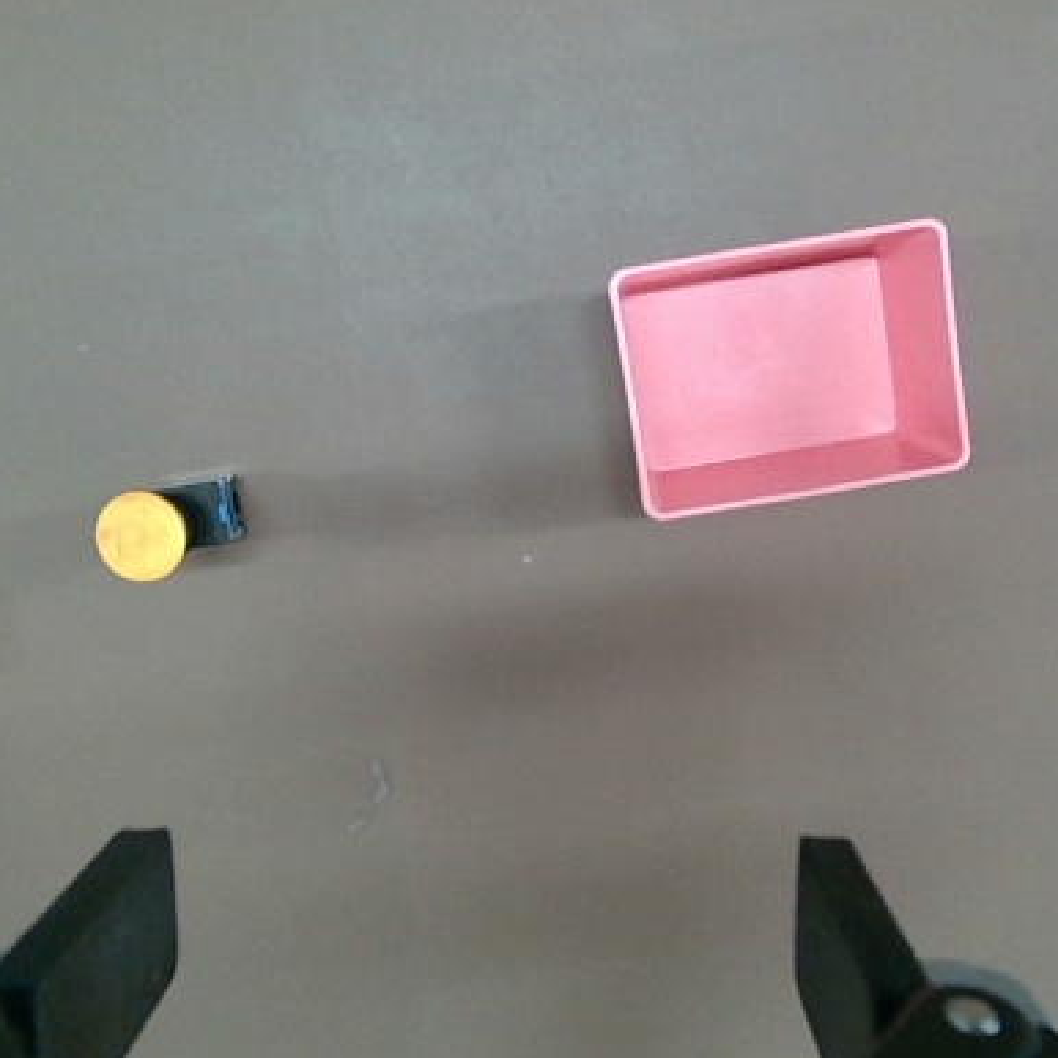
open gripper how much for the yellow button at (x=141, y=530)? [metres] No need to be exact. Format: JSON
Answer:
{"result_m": 0.04}
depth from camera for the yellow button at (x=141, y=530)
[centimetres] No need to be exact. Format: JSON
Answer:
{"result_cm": 43}
